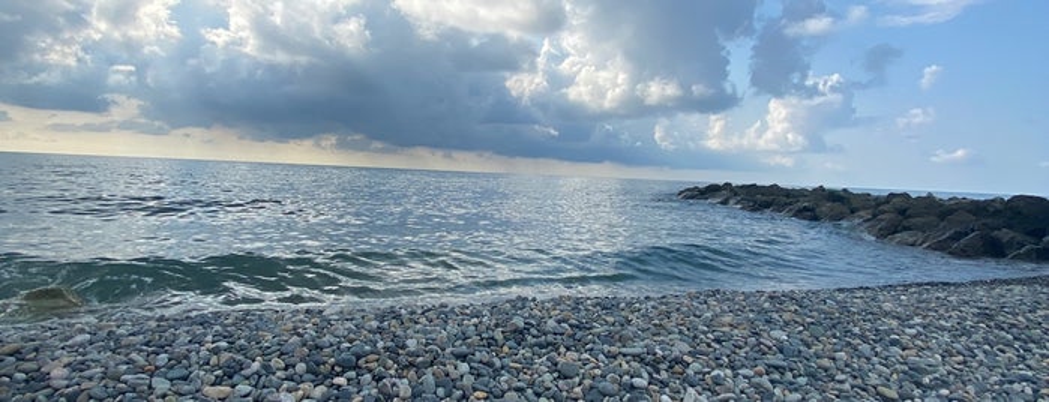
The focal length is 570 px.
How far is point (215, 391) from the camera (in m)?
4.924
